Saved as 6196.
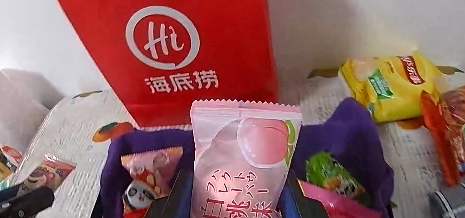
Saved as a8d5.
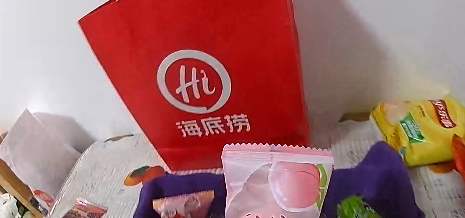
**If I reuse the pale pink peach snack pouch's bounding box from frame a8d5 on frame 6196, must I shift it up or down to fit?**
up

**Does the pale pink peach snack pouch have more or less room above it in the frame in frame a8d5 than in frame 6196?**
more

